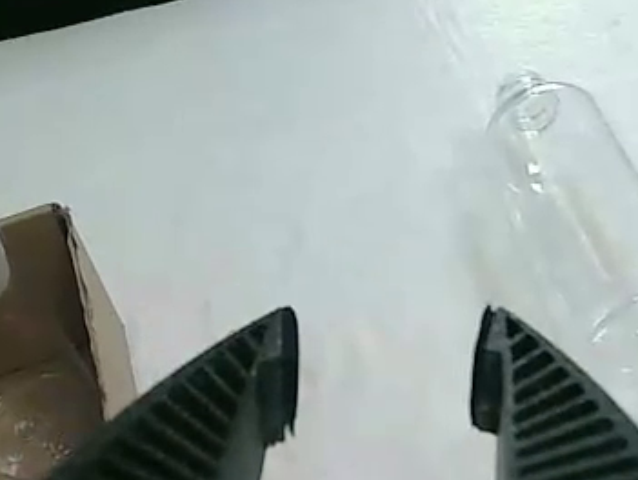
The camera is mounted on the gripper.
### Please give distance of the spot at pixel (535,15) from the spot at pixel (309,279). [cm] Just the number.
19.9

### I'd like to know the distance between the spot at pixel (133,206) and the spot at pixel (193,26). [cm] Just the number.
14.9

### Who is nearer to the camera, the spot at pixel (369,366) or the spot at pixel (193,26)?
spot at pixel (369,366)

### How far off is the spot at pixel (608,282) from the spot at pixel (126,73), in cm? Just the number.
27.4

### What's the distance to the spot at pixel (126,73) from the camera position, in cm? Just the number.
43.4

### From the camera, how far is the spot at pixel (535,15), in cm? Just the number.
40.6

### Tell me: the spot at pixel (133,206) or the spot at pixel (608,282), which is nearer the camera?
spot at pixel (608,282)

